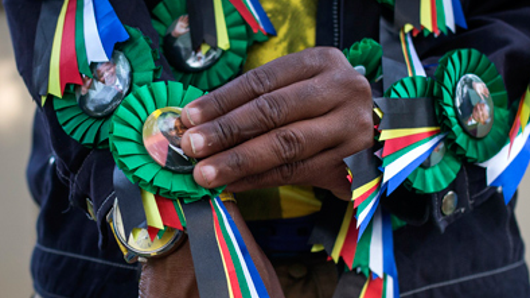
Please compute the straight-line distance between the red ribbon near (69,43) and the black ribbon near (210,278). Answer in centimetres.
approximately 18.4 cm
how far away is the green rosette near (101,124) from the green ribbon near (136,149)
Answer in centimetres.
approximately 4.0 cm
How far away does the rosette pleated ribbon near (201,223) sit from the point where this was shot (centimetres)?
approximately 67.7 cm
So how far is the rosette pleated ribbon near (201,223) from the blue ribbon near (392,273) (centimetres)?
approximately 18.6 cm
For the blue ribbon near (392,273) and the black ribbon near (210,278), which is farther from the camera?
the blue ribbon
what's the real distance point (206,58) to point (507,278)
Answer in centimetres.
approximately 30.0 cm
